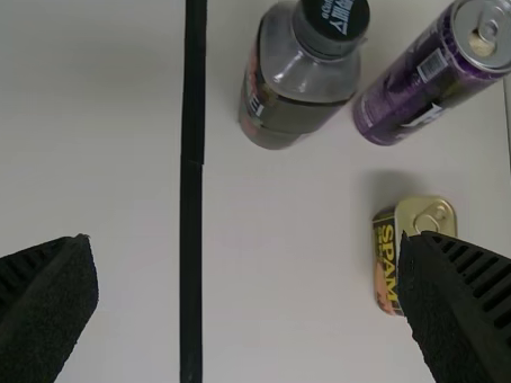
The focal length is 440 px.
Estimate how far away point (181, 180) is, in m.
0.371
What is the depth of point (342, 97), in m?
0.284
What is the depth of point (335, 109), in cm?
29.9
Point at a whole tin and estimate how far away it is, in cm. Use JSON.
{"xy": [417, 213], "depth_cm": 36.2}
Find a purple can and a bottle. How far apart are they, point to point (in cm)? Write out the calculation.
Purple can: at (474, 44), depth ≈ 27.3 cm
Bottle: at (304, 63), depth ≈ 26.1 cm
Offset across the image ≈ 10.8 cm
Depth offset = 27.3 - 26.1 = 1.2 cm
Straight-line distance = √(offset across the image² + depth offset²) = √(10.8² + 1.2²) = 10.9 cm
